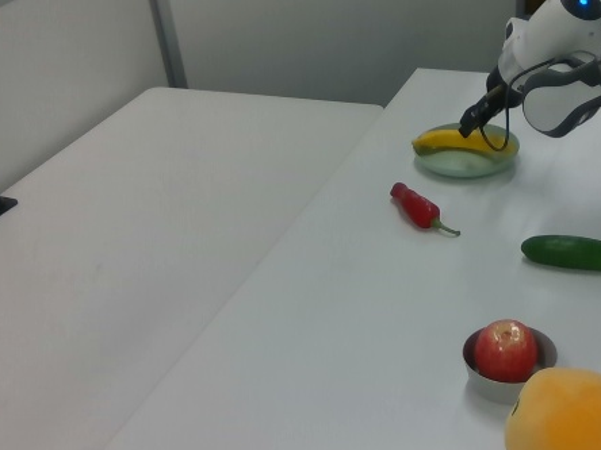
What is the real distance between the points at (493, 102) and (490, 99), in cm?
0.6
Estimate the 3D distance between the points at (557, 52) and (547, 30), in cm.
3.8
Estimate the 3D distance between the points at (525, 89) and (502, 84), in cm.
14.9
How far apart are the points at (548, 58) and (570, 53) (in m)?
0.03
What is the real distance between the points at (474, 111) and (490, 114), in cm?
4.4
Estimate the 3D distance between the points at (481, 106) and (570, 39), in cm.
22.4
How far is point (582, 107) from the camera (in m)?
1.17
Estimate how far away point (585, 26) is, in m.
1.20
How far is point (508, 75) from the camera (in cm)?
133.1
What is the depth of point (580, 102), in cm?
116.6
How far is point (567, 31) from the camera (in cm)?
121.1
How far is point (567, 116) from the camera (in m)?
1.19
